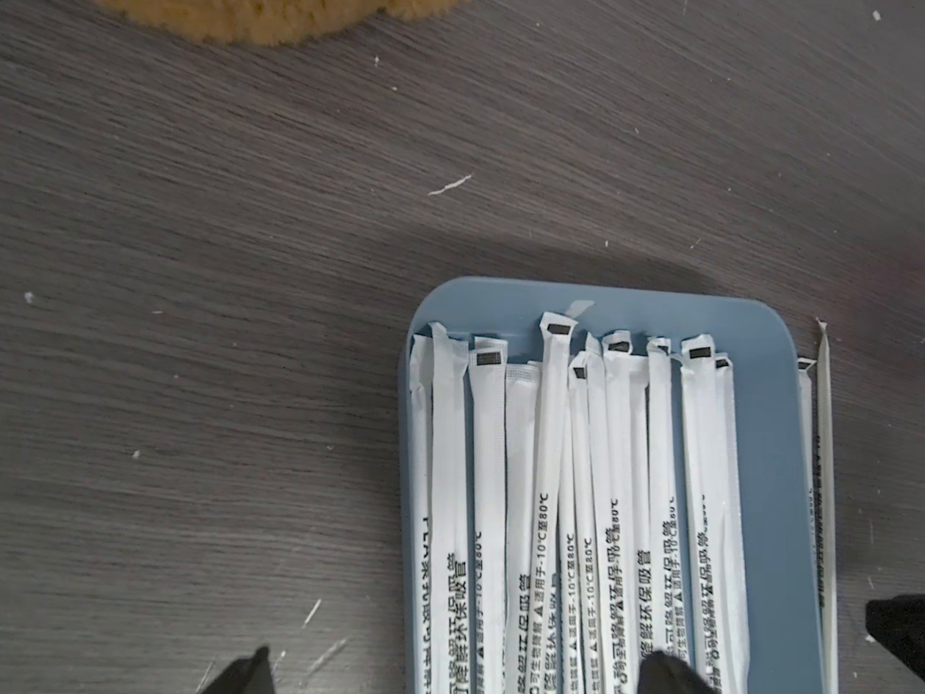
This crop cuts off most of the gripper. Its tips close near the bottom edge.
Operator: Q: in the end effector's frame, how should the end effector translate to align with the brown teddy bear, in cm?
Robot: left by 7.5, up by 12.6
Operator: how far do the fingers have to go forward to get to the brown teddy bear
(Unit: cm) Digits only.
Robot: 14.8
